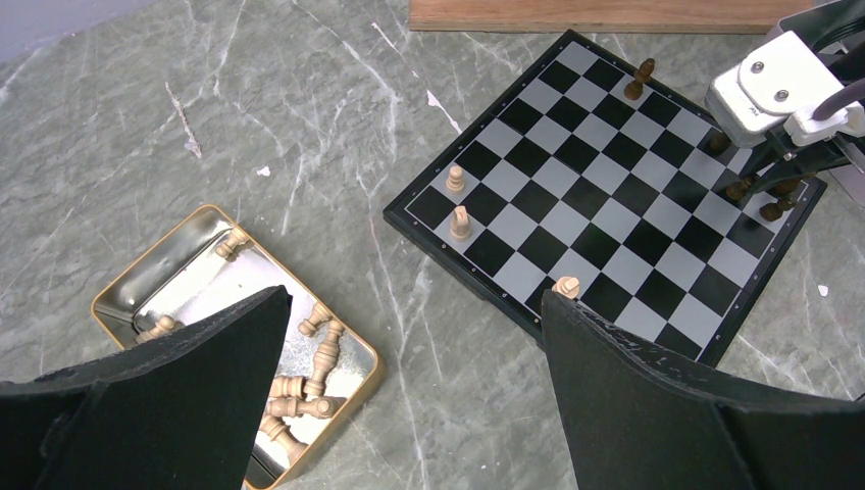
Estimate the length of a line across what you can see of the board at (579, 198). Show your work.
Actual span ≈ 27.9 cm
Edge pixels: (467, 129), (750, 304)
Span in the image = √((750 - 467)² + (304 - 129)²) = 333 px
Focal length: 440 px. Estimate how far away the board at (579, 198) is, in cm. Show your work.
Depth = focal length × actual span / span in the image = 440 × 27.9 / 333 = 36.9 cm
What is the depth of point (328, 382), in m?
0.342
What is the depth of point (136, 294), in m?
0.349
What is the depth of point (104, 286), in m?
0.371
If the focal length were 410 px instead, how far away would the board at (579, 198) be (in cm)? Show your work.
Depth = focal length × actual span / span in the image = 410 × 27.9 / 333 = 34.4 cm
